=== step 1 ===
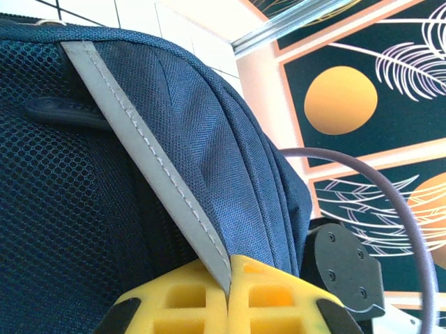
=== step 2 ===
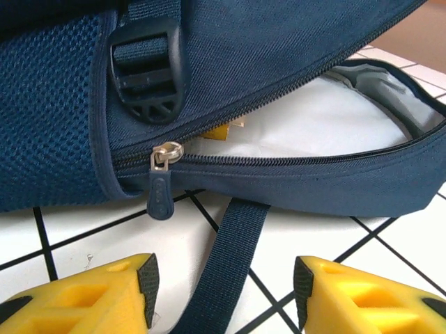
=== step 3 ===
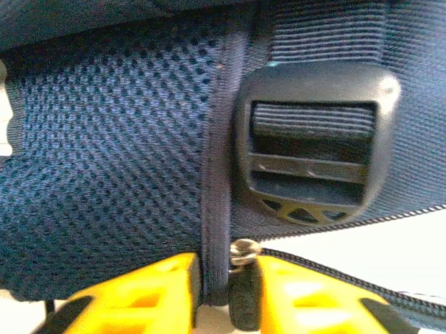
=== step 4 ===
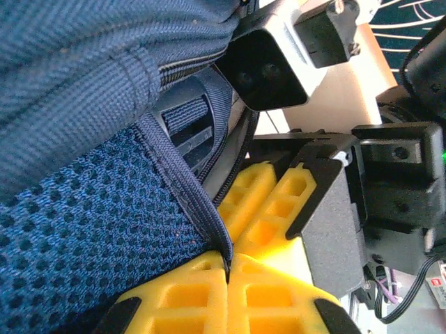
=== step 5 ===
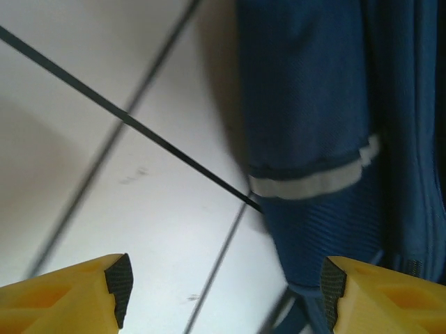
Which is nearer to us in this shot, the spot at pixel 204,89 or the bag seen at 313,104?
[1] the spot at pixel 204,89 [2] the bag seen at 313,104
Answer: 2
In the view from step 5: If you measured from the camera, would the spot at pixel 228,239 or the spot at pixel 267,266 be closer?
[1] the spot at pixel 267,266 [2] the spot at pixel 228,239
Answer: 2
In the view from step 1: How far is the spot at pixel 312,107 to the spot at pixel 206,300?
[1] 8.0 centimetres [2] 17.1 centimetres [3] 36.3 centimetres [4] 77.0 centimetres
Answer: 4
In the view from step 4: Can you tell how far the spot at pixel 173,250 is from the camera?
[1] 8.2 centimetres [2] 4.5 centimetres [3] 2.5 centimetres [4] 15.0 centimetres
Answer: 1
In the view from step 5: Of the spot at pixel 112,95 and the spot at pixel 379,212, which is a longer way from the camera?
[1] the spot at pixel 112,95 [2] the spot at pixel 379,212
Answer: 2
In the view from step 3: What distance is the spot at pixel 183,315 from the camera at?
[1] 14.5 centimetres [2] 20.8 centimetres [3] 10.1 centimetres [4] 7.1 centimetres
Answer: 4
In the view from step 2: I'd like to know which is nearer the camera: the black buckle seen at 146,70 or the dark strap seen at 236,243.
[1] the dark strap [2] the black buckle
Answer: 2
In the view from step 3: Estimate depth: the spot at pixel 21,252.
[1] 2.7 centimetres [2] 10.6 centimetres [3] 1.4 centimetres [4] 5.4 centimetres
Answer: 2
